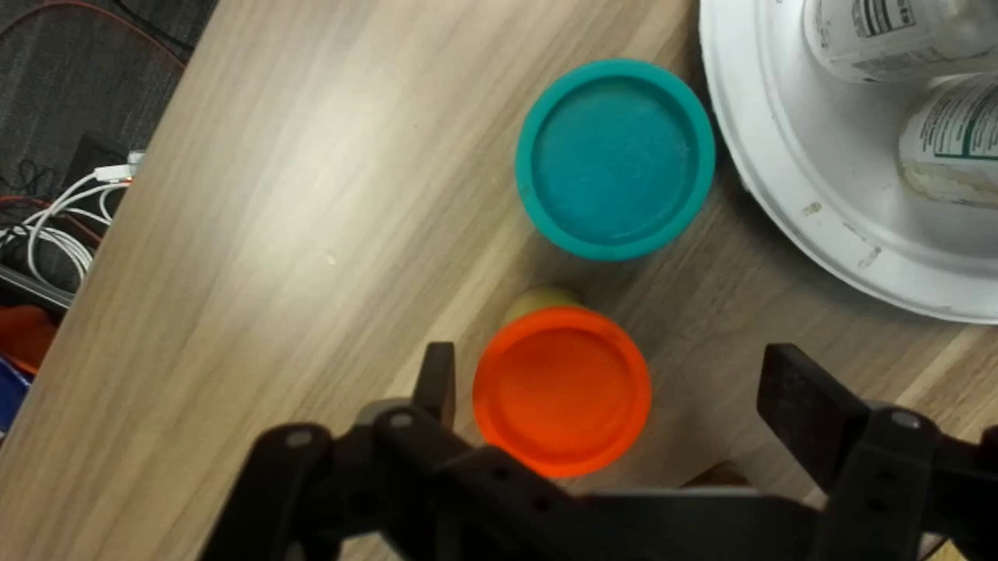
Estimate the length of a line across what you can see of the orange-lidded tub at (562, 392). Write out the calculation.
Actual size ≈ 5.1 cm
Edge pixels: (487, 344), (638, 435)
Size in pixels = √((638 - 487)² + (435 - 344)²) = 176 px
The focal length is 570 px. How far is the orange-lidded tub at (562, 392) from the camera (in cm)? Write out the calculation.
Depth = focal length × actual size / size in pixels = 570 × 5.1 / 176 = 16.5 cm
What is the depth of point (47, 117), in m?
1.245
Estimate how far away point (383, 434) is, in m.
0.110
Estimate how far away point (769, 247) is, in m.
0.206
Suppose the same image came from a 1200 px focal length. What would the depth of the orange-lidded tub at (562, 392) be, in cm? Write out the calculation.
Depth = focal length × actual size / size in pixels = 1200 × 5.1 / 176 = 34.8 cm
